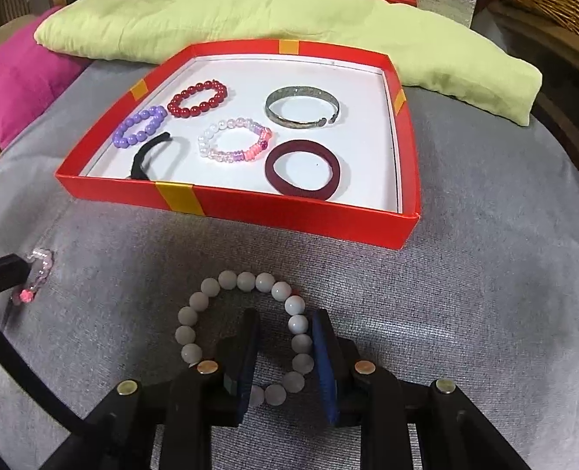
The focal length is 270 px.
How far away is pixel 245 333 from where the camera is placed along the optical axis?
0.321 ft

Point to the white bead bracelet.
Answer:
(234, 326)

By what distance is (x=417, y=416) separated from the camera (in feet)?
0.196

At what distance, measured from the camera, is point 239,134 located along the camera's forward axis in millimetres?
195

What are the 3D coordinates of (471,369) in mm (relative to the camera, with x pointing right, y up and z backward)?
(97, -69, -103)

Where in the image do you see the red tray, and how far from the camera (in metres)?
(278, 211), 0.137 metres

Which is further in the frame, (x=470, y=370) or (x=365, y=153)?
(x=365, y=153)

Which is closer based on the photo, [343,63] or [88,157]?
[88,157]

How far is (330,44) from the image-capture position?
10.37 inches

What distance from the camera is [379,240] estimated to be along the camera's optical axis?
13.9cm

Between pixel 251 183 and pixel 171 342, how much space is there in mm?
105

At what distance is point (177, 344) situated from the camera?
112 millimetres

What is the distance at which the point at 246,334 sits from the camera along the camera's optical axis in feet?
0.319

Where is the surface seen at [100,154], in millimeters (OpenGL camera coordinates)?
(-176, 78, -198)

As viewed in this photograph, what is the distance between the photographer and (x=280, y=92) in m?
0.217

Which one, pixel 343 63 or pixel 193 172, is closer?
pixel 193 172

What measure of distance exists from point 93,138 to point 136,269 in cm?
15.4

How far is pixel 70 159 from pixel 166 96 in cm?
12.9

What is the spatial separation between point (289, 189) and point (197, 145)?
0.296 ft
